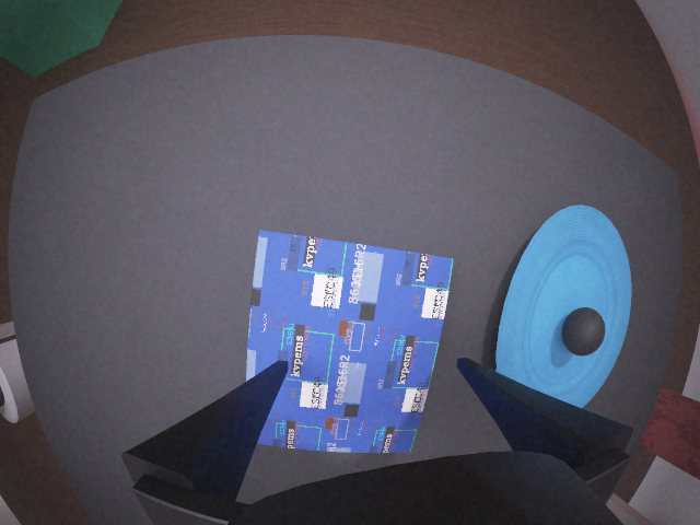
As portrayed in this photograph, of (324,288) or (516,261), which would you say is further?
(516,261)

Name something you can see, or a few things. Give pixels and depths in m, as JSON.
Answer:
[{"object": "ball", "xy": [583, 331], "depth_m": 0.153}, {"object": "box", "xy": [346, 340], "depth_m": 0.136}, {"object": "plate", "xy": [552, 289], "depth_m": 0.181}]

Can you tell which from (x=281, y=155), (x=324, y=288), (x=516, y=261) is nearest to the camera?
(x=324, y=288)

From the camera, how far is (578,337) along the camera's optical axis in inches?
6.13

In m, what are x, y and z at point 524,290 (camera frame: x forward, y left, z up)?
(0.168, -0.119, -0.019)

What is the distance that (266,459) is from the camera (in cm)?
16.4

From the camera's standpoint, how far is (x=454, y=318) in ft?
0.574

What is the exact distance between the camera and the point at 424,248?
170mm

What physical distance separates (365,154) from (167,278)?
0.145m

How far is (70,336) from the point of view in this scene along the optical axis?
0.142 m

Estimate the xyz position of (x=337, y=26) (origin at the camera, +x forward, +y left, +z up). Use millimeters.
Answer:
(862, 51, 947)

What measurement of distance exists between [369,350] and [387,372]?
0.054ft

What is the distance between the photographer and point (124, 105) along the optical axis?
14.0cm

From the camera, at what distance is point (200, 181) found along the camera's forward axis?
15.2 centimetres

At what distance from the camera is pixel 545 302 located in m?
0.180

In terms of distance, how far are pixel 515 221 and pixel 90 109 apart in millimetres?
344

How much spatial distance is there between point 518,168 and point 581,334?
0.431 feet

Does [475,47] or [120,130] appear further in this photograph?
[475,47]
